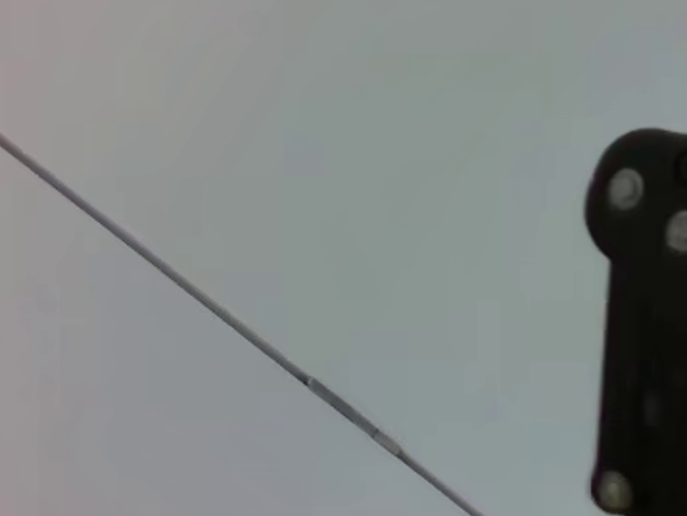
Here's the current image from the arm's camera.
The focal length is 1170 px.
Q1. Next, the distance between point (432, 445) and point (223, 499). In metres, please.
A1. 0.09 m.

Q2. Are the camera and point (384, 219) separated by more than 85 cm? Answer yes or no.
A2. No.

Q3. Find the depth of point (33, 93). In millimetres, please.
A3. 398 mm.

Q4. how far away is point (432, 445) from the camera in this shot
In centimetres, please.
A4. 44 cm.

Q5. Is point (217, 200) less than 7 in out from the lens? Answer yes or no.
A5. No.

